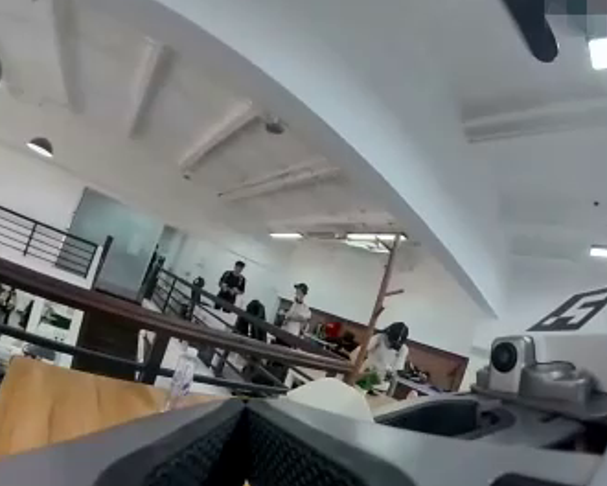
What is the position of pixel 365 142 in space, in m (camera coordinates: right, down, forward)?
(0.367, -0.582, 1.604)

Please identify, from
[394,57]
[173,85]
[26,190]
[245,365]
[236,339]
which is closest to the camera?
[236,339]

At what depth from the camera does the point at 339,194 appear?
5043 mm

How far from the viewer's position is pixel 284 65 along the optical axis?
1232 mm

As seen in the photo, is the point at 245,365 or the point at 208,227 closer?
the point at 245,365

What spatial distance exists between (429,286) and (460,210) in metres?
2.76

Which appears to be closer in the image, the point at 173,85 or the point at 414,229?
the point at 414,229

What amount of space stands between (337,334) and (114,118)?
6456 millimetres

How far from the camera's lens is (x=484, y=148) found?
2.76m

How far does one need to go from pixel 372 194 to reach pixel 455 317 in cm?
372.1

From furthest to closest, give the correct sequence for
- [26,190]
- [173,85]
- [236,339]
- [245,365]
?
1. [26,190]
2. [173,85]
3. [245,365]
4. [236,339]

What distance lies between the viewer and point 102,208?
5328 millimetres

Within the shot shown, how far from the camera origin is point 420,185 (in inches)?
81.18

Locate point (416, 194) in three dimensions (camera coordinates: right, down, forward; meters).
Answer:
(0.822, -0.354, 2.005)

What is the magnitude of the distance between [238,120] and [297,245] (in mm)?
3890

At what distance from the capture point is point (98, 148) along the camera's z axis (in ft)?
15.81

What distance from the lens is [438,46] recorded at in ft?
6.51

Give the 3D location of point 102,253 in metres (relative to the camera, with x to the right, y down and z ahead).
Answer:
(-3.922, 0.153, 4.562)

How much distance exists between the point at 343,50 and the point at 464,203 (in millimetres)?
1961

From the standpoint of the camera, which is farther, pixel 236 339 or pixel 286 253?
pixel 286 253

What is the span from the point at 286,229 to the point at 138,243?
356.7cm

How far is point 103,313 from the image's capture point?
0.81 meters

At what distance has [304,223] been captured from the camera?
6.08 meters
